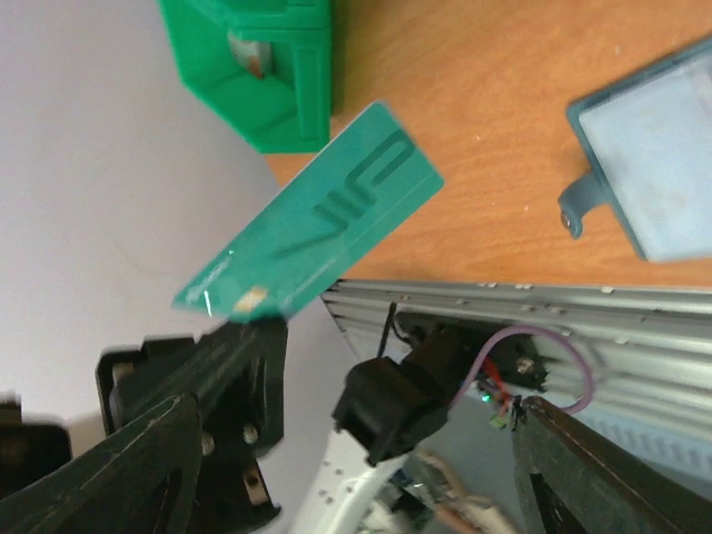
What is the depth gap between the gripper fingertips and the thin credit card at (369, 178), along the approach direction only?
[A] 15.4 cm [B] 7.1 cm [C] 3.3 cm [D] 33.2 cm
B
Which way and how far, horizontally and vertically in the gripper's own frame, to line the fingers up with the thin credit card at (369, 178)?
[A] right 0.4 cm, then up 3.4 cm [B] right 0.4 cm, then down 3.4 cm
A
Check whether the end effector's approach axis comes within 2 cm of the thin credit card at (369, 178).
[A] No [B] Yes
A
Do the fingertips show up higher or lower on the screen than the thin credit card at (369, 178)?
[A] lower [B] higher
A
